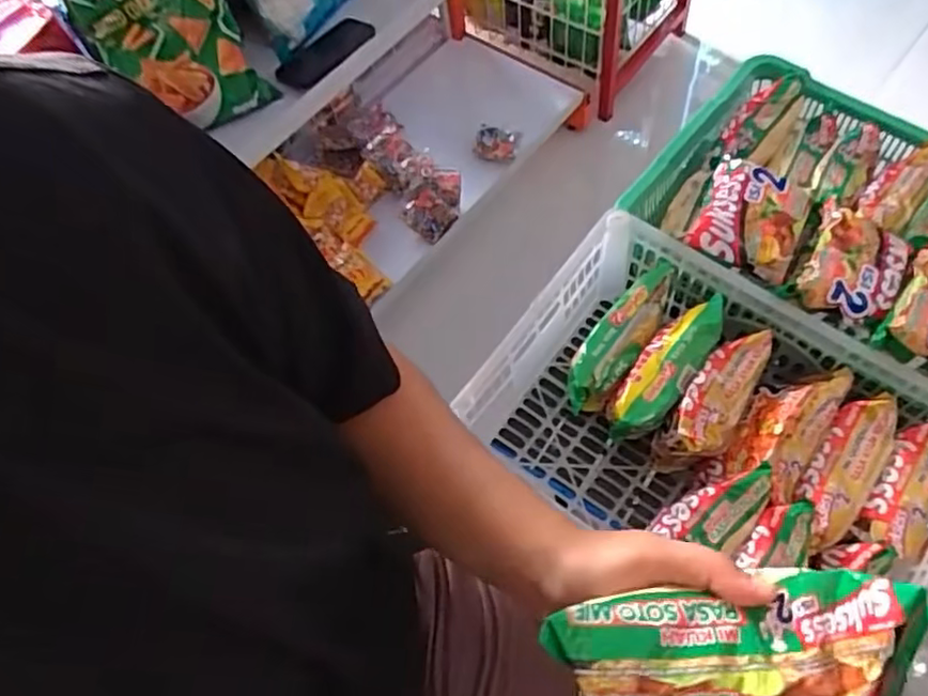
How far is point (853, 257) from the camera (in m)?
0.67
